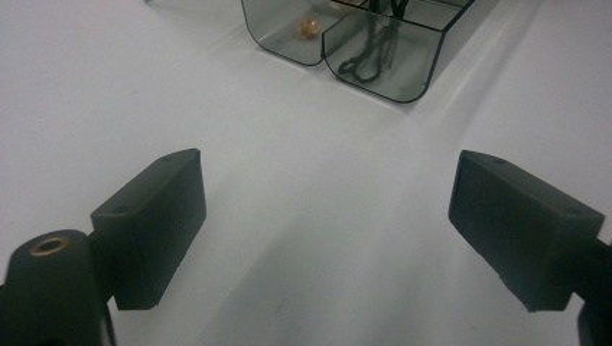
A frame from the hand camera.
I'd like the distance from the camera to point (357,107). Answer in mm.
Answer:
about 169 mm
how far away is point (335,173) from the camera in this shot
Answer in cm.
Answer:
about 14.2 cm
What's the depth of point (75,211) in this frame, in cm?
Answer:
about 13.6 cm
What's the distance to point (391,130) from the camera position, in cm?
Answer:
about 15.7 cm
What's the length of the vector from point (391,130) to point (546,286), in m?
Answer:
about 0.104 m
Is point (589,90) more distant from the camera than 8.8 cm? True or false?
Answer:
true
